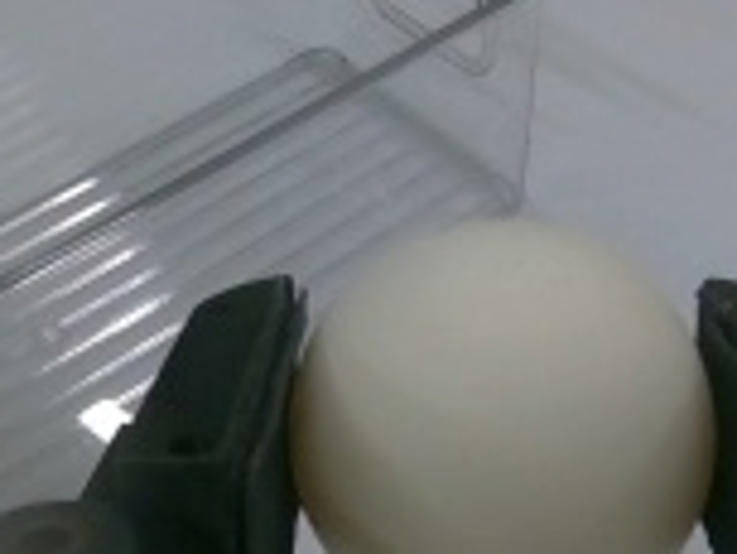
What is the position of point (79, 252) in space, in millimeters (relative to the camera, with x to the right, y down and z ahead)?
(-51, -4, 186)

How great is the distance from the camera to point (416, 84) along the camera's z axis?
221 millimetres

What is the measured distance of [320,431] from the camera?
88 millimetres

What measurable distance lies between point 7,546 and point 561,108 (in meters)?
0.262

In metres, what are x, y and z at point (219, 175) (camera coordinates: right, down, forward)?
(-0.028, -0.019, 0.201)

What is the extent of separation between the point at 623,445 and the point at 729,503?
1.4 cm

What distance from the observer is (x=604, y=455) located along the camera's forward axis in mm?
85

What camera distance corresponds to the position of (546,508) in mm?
84

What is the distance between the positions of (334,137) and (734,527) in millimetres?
140

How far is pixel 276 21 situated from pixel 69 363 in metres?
0.151

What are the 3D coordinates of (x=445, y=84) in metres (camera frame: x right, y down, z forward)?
(0.017, -0.042, 0.230)

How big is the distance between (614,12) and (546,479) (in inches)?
11.19

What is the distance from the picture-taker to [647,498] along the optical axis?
86 millimetres

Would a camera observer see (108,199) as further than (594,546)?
Yes

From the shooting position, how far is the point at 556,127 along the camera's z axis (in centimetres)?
30.6

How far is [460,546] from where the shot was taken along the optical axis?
0.278ft

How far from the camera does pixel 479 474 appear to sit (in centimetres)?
8.4

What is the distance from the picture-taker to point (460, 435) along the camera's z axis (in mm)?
83

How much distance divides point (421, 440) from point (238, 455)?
0.016 m
